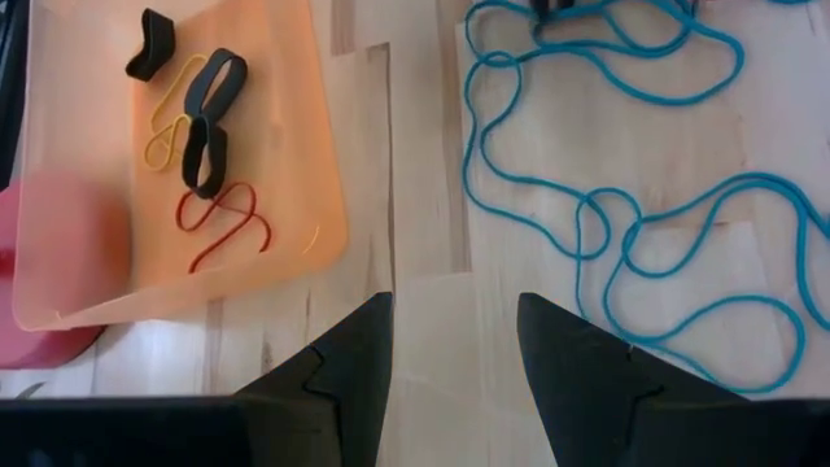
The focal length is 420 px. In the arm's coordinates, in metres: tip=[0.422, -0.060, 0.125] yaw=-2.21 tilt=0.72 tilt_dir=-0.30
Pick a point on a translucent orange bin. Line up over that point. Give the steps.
Translucent orange bin: at (105, 257)
Where the gripper would land: (502, 343)
Offset right in the picture ~ -0.263 m
Offset up in the picture ~ 0.061 m
Picture right, in the arm's axes = (cos(yaw), sin(yaw)) = (cos(-2.21), sin(-2.21)) = (-0.597, -0.803)
Picture up, in the arm's axes = (-sin(yaw), cos(yaw)) = (0.803, -0.597)
Move = offset right * picture right + offset up * picture up = -0.263 * (-0.597, -0.803) + 0.061 * (0.803, -0.597) = (0.206, 0.175) m
New position = tip + move = (0.422, -0.060) + (0.206, 0.175) = (0.628, 0.115) m
Length of the move = sqrt(0.206**2 + 0.175**2) = 0.270 m
Already lined up (within 0.02 m)? 0.270 >= 0.02, so no
